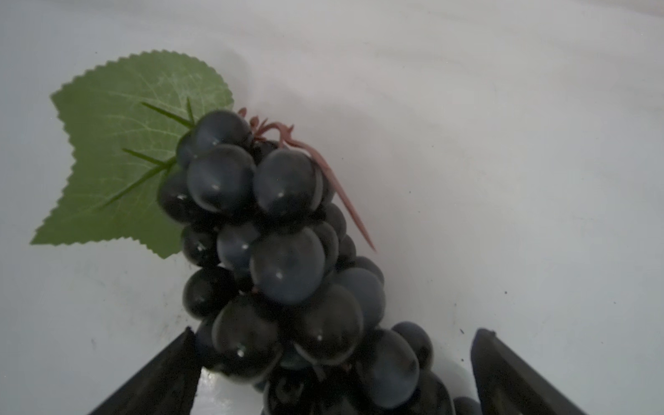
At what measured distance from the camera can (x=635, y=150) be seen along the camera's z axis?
0.473 ft

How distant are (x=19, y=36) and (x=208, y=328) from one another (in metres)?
0.17

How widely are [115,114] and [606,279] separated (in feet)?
0.73

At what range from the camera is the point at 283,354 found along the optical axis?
0.08m

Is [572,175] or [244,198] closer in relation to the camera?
[244,198]

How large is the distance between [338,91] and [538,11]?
12.2 centimetres

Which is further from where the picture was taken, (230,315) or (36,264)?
(36,264)

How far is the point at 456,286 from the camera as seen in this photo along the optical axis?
135mm

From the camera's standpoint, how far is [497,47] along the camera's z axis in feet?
0.47

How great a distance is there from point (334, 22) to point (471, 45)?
74mm

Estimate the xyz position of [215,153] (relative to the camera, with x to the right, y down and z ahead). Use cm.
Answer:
(-3.3, -1.4, 7.9)

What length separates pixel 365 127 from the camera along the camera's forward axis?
137 mm

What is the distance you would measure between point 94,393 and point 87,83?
0.388 ft

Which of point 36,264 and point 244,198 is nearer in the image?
point 244,198

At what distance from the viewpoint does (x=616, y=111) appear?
0.14m

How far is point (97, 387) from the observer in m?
0.12

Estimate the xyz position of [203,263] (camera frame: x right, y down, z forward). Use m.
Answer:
(-0.043, 0.017, 0.097)

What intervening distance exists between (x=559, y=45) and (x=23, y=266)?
0.28 m

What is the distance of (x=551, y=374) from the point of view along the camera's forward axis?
0.444 ft

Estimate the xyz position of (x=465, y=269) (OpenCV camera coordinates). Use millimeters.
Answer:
(64, 27, 136)

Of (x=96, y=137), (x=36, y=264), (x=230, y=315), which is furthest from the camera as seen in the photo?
(x=36, y=264)

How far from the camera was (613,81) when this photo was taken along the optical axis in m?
0.15

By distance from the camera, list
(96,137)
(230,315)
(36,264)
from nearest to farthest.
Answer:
1. (230,315)
2. (96,137)
3. (36,264)
